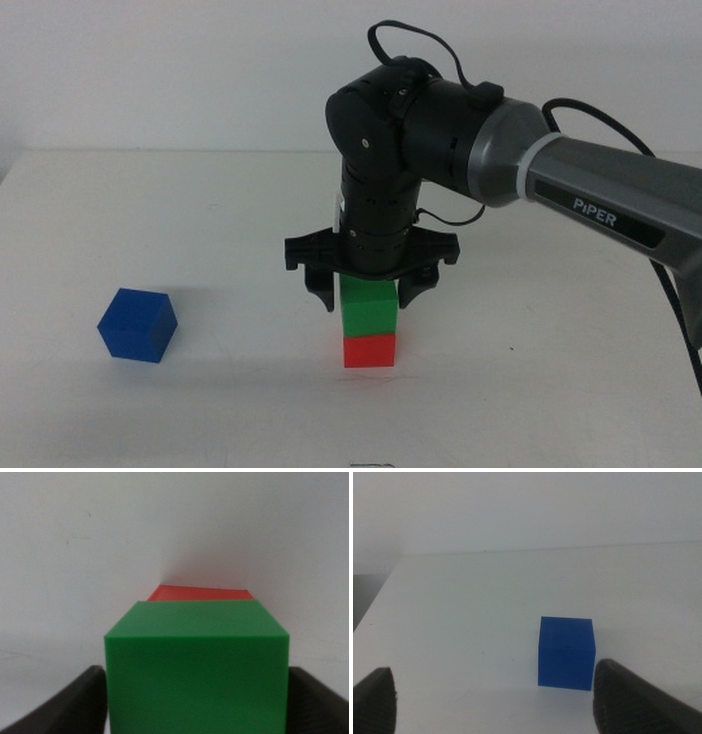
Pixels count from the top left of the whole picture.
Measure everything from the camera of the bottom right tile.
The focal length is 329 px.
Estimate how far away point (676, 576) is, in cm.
50.1
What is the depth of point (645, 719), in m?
0.09
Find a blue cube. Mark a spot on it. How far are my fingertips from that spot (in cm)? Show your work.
Where the fingertips would meet: pixel (497, 688), depth ≈ 11.9 cm
Blue cube: pixel (567, 652), depth ≈ 30.2 cm
Forward = object depth − fingertip depth = 30.2 − 11.9 = 18.3 cm
Right of the fingertips ≈ 7.0 cm
Down from the fingertips ≈ 1.5 cm
Total distance = √(forward² + right² + down²) = √(18.3² + 7.0² + 1.5²) = 19.7 cm
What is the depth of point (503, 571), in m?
0.57
